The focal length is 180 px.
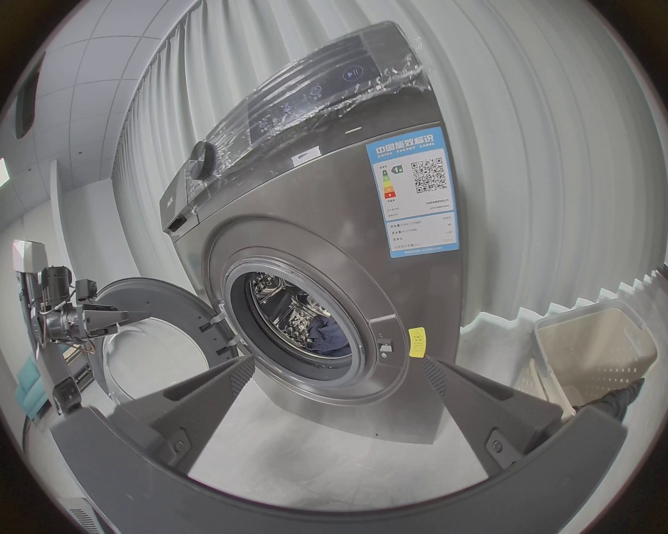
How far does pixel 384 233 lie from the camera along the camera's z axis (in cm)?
17.2

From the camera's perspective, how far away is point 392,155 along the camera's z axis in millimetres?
137

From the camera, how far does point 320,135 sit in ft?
0.484

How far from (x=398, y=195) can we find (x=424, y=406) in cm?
37.0

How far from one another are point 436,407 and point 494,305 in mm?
700

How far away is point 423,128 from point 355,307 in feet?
0.694

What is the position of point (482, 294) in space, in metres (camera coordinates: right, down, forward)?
(0.668, 0.130, 0.674)

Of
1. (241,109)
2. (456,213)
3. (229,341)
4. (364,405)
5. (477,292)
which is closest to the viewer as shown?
(456,213)

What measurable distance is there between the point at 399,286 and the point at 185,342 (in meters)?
0.484

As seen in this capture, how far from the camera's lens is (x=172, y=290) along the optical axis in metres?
0.324

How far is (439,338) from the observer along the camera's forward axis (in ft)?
0.646

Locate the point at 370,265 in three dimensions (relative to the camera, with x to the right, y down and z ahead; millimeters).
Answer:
(38, -1, 192)

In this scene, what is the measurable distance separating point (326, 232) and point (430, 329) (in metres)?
0.169

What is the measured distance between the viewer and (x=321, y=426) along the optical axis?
0.510m

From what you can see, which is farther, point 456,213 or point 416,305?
point 416,305

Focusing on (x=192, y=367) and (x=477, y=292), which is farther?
(x=477, y=292)

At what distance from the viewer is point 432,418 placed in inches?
10.95

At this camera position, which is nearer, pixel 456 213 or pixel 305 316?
pixel 456 213

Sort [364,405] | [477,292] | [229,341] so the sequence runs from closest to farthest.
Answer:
1. [364,405]
2. [229,341]
3. [477,292]

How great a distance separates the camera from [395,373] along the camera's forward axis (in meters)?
0.257

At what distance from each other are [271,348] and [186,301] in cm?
24.2

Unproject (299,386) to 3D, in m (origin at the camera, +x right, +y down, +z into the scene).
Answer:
(-0.092, 0.312, 0.412)

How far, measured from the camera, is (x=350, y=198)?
0.168 metres
